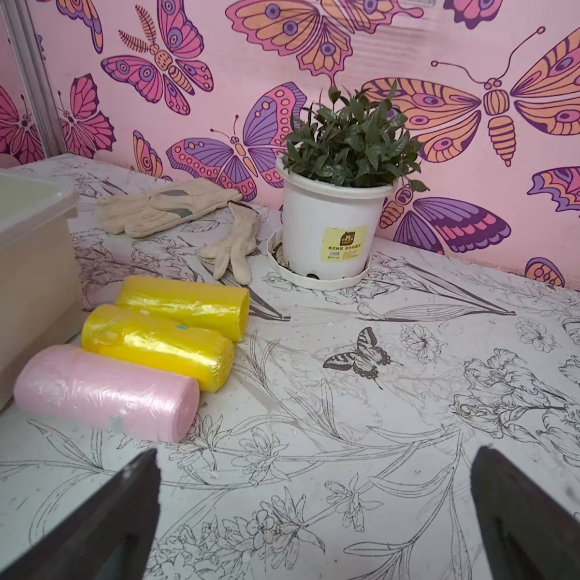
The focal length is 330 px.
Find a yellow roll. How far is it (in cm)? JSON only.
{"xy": [127, 335], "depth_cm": 29.4}
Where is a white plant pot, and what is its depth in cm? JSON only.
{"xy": [330, 214], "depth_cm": 40.8}
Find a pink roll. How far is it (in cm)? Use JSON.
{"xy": [75, 385], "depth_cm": 25.0}
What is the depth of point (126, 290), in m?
0.341
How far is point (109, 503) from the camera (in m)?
0.075
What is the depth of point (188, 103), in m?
0.639
